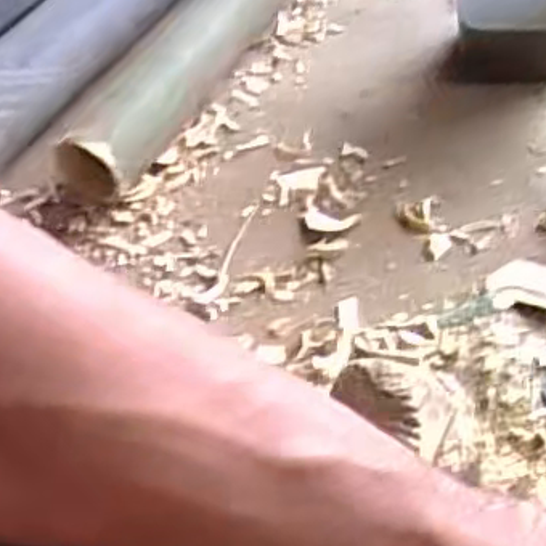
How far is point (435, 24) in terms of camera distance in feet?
2.509

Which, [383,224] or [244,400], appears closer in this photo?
[244,400]

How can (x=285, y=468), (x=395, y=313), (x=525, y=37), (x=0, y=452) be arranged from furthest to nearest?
(x=525, y=37) > (x=395, y=313) > (x=285, y=468) > (x=0, y=452)

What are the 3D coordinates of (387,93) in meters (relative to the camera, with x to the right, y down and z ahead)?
(0.091, -0.142, 0.737)

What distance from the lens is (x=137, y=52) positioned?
740mm

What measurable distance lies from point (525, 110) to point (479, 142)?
0.168 feet

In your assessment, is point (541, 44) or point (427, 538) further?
point (541, 44)

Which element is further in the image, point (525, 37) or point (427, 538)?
point (525, 37)

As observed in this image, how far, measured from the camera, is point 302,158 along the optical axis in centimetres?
70.3

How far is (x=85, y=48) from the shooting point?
74.4cm

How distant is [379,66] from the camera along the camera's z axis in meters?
0.756

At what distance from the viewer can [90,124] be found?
686mm

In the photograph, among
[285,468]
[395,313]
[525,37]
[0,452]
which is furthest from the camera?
[525,37]

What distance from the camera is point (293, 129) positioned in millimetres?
729

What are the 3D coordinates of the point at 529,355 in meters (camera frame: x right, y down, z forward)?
(0.157, 0.051, 0.567)

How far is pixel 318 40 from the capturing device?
2.585 ft

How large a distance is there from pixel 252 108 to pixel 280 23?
0.307ft

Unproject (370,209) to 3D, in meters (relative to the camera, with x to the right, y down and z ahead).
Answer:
(0.069, -0.045, 0.667)

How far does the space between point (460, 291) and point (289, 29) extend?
0.303 metres

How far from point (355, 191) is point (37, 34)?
27.8cm

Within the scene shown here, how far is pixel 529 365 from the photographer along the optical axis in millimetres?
562

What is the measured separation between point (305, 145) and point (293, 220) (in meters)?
0.070

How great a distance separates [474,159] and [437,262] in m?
0.098
